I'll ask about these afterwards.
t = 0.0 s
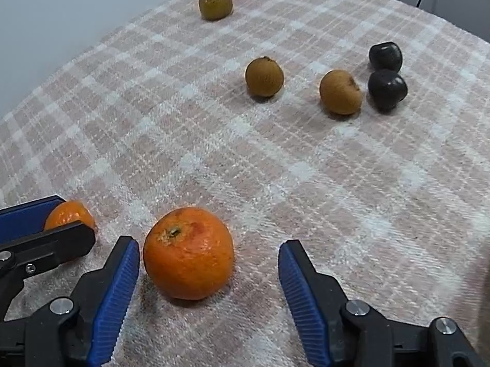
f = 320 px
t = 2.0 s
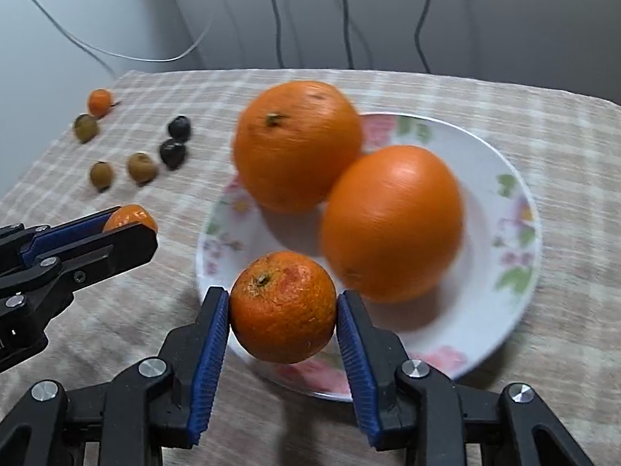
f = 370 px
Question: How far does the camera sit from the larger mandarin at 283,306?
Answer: 109 mm

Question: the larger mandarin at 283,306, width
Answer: 34 mm

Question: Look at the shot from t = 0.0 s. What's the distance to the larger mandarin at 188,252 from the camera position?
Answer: 118 mm

